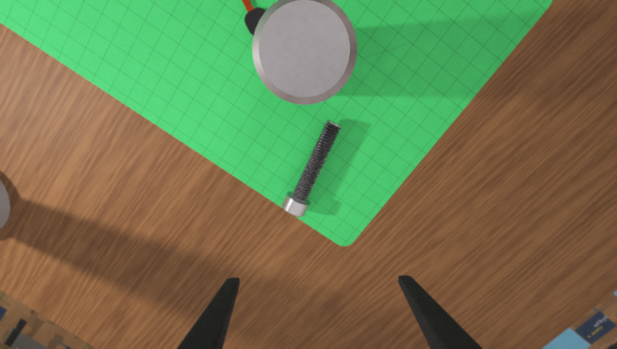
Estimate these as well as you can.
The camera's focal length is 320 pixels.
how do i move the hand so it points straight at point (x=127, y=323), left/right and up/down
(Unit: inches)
8.1 inches left and 7.0 inches down to line up with point (x=127, y=323).
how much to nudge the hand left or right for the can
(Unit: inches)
That's 0.2 inches left.
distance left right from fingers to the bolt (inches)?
Probably 0.1 inches left.
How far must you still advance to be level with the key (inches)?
Approximately 6.9 inches.
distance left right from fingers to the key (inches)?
Just about 1.8 inches left.
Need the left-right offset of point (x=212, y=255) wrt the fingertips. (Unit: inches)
4.0 inches left, roughly.
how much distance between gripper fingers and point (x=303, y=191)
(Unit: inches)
Estimated at 6.3 inches.
